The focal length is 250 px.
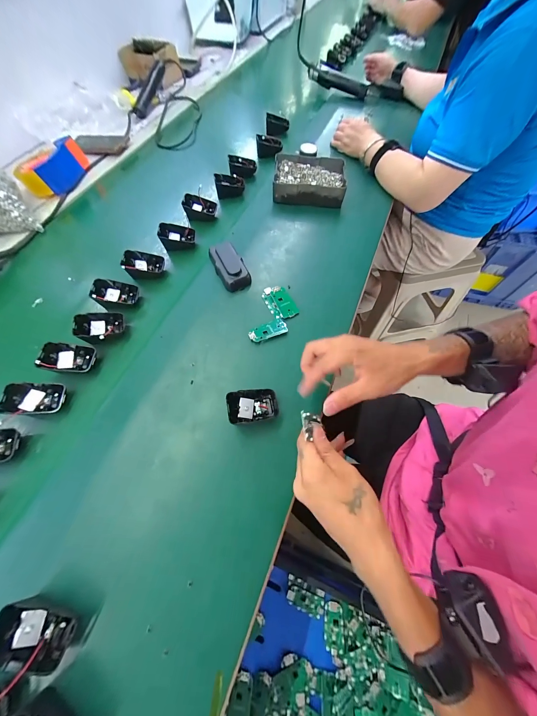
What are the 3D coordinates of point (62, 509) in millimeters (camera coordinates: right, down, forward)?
(-259, 189, 333)

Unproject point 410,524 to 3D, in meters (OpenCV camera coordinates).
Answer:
(0.230, 0.266, 0.408)

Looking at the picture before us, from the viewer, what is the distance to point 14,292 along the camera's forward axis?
1.815 feet

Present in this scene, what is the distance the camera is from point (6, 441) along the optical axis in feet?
1.169

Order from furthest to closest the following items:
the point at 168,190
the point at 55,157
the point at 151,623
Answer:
the point at 168,190 → the point at 55,157 → the point at 151,623

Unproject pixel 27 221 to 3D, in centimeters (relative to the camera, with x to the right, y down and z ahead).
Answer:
(-51.3, -29.4, 54.2)

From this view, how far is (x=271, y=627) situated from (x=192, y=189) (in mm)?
1126

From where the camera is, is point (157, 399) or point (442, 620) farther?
point (157, 399)

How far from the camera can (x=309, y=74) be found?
80.2 centimetres

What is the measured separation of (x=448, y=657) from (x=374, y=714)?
323mm

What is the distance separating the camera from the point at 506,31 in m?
0.402

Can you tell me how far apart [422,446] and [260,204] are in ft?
1.951

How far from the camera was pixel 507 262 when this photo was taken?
107.2 cm

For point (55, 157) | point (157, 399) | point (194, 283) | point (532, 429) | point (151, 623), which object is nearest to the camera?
point (532, 429)

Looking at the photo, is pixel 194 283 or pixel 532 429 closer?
pixel 532 429

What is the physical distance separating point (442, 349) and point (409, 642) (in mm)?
276

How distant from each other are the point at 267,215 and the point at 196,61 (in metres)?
1.085

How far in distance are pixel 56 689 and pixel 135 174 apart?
0.997m

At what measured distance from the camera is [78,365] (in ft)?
1.312

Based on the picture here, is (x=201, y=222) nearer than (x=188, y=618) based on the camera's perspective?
No

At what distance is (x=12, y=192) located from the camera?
0.539 m

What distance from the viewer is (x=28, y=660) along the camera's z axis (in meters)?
0.250

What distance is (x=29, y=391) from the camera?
0.375 metres
